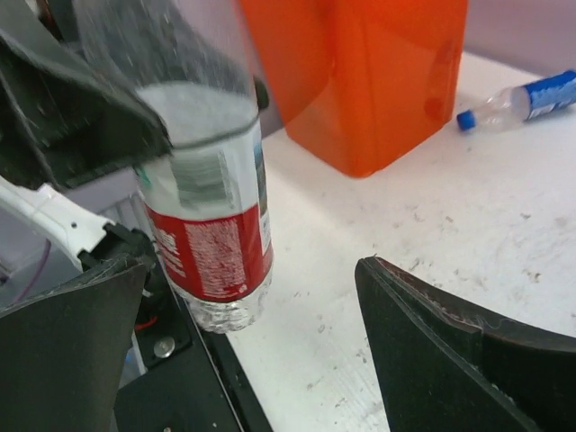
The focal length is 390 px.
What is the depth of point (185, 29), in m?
0.134
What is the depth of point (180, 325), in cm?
53.8
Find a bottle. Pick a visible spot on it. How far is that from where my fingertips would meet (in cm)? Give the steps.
Where the fingertips would meet: pixel (248, 263), depth ~ 14.9 cm
Bottle: pixel (527, 101), depth ~ 59.6 cm
Ahead = object depth - fingertip depth = 59.6 - 14.9 = 44.7 cm
Right of the fingertips ~ 42.2 cm
Down from the fingertips ~ -19.4 cm
Straight-line distance = sqrt(ahead**2 + right**2 + down**2) = sqrt(44.7**2 + 42.2**2 + (-19.4)**2) = 64.5 cm
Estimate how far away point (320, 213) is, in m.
0.621
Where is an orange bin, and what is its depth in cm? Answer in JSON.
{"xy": [361, 56], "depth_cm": 49.0}
